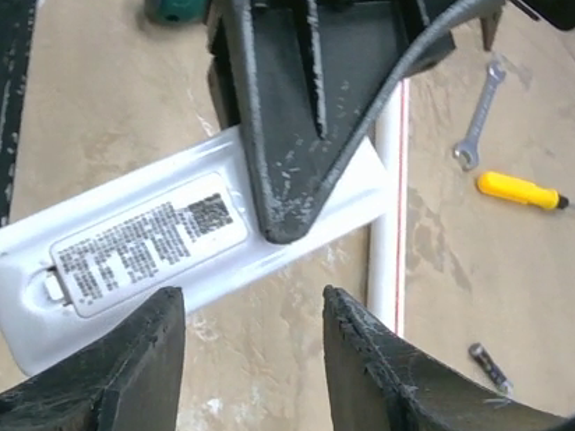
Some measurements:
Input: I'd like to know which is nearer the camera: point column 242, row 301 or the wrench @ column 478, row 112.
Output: Point column 242, row 301
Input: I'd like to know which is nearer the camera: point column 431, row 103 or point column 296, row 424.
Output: Point column 296, row 424
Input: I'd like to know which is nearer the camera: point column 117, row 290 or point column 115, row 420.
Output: Point column 115, row 420
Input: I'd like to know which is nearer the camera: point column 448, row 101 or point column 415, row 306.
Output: Point column 415, row 306
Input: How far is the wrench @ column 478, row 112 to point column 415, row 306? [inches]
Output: Approx. 8.0 inches
